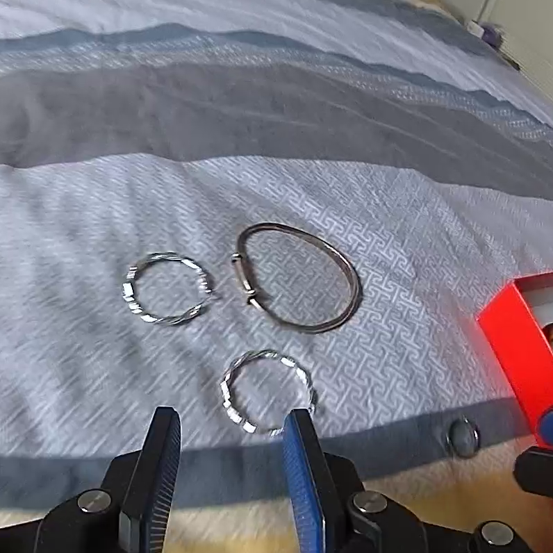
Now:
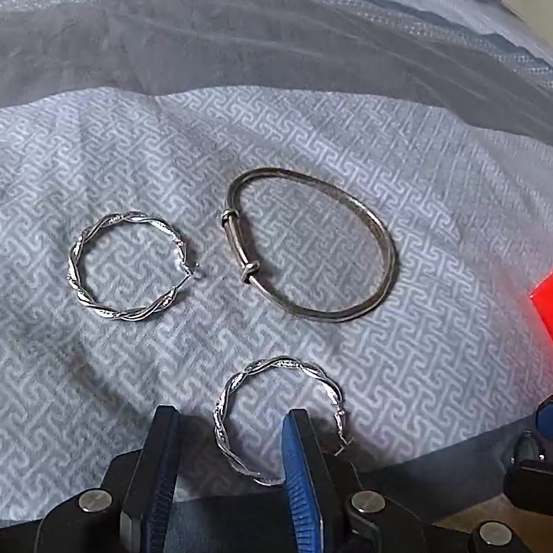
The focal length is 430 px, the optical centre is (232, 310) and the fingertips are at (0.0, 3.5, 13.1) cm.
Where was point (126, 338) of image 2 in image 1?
[164, 336]
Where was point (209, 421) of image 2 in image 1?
[220, 393]
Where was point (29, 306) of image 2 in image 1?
[95, 311]
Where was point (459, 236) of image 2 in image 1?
[414, 274]
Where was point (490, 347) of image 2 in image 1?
[430, 354]
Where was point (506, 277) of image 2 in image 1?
[453, 304]
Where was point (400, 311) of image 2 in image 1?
[359, 327]
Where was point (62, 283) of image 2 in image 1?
[120, 298]
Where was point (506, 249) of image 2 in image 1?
[455, 283]
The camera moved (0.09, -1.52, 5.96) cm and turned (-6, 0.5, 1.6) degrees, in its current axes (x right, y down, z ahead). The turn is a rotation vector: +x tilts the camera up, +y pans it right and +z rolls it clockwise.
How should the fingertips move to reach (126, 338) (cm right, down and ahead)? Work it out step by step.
Match in image 1: (164, 336)
Lens distortion: small
Without the rotation = (164, 336) rotated by (6, -0.5, -1.6) degrees = (160, 293)
Shift in y = 293 - 338 = -45 px
Pixels from centre = 293 - 310 = -17 px
Depth = (focal length · move down - pixels from centre · move ahead) / shift = (430 · (-1.52) - (-17) · 5.96) / (-45) = (-653.6 - (-101.32)) / (-45) = -552.28 / (-45) = 12.3 cm
Right of the camera = (x - centre x) · depth / focal length = (126 - 232) · 12.3 / 430 = -3.0 cm
Down from the camera = (y - centre y) · depth / focal length = (338 - 310) · 12.3 / 430 = 0.8 cm
Offset = (right, down, depth) - fingertips = (-3.0, 0.8, 12.3) - (0.0, 3.5, 13.1) = (-3.0, -2.7, -0.8) cm
Between the fingers? no
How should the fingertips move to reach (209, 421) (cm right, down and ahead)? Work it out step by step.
Match in image 1: (220, 393)
Lens distortion: small
Without the rotation = (220, 393) rotated by (6, -0.5, -1.6) degrees = (218, 347)
Shift in y = 347 - 421 = -74 px
Pixels from centre = 347 - 310 = 37 px
Depth = (focal length · move down - pixels from centre · move ahead) / shift = (430 · (-1.52) - 37 · 5.96) / (-74) = (-653.6 - 220.52) / (-74) = -874.12 / (-74) = 11.8 cm
Right of the camera = (x - centre x) · depth / focal length = (209 - 232) · 11.8 / 430 = -0.6 cm
Down from the camera = (y - centre y) · depth / focal length = (421 - 310) · 11.8 / 430 = 3.0 cm
Offset = (right, down, depth) - fingertips = (-0.6, 3.0, 11.8) - (0.0, 3.5, 13.1) = (-0.6, -0.5, -1.3) cm
Between the fingers? yes
